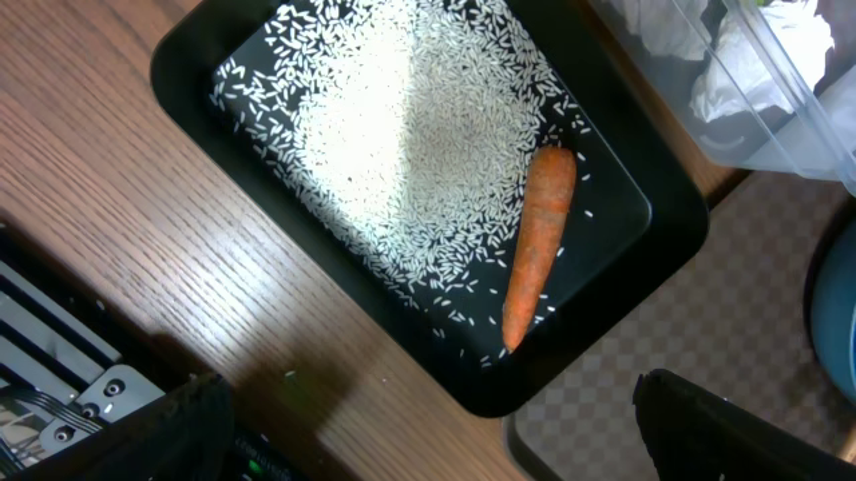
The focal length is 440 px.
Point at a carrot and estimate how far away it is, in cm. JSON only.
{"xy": [551, 181], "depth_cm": 24.8}
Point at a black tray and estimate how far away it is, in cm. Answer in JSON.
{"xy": [639, 238], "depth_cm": 29.1}
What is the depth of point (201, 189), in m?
0.252
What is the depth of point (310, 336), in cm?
27.8
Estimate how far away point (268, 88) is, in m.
0.243
